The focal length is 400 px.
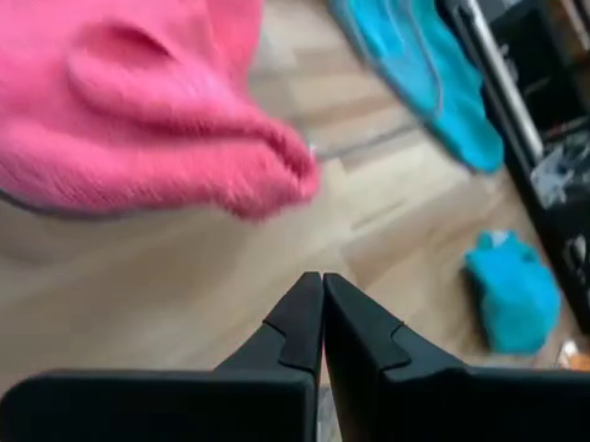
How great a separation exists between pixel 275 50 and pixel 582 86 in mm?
1386

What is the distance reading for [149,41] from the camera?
0.171m

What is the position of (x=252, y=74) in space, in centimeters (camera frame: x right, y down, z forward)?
(-3.3, -11.5, 31.1)

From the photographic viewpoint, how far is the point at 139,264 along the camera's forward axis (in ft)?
0.714

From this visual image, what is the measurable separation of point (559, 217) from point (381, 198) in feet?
1.065

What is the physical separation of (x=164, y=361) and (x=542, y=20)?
1609mm

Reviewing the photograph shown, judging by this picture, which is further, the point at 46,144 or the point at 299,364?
the point at 46,144

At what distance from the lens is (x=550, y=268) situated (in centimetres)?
55.2

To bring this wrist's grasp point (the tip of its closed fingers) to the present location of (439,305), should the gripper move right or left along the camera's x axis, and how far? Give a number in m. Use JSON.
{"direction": "right", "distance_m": 0.127}

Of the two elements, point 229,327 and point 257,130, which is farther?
point 229,327

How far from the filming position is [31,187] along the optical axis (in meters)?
0.132

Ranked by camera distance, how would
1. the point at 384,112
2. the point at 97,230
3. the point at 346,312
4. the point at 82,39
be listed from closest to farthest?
the point at 346,312 < the point at 82,39 < the point at 97,230 < the point at 384,112

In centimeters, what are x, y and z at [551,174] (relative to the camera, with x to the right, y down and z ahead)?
(37.8, -6.8, 59.0)

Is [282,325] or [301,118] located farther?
[301,118]

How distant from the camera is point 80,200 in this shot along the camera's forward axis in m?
0.135

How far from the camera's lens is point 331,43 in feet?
1.275

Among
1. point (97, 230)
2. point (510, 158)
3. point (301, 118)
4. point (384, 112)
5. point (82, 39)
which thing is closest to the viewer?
point (82, 39)

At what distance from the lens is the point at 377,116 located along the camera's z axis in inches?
15.90

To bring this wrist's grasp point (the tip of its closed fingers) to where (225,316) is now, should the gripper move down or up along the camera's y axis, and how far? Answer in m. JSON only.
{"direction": "down", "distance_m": 0.038}

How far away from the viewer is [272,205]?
148mm

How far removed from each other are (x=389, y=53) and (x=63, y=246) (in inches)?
15.21

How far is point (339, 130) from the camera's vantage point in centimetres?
35.9

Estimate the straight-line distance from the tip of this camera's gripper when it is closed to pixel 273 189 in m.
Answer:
0.050

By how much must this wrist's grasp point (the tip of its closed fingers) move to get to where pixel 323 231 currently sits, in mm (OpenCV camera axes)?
(14, -12, 202)

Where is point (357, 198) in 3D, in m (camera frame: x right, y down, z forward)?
(0.053, -0.020, 0.347)

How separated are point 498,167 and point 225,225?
1.383ft
